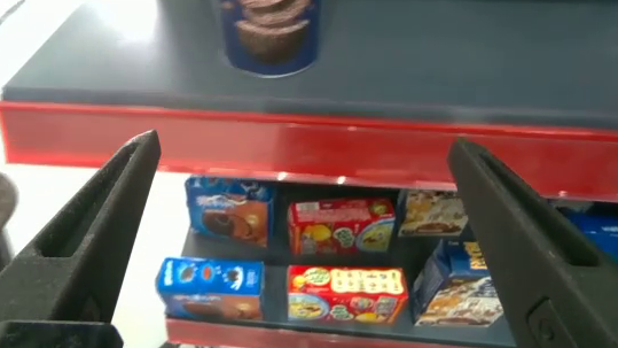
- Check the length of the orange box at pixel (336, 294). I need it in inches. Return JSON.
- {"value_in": 6.0}
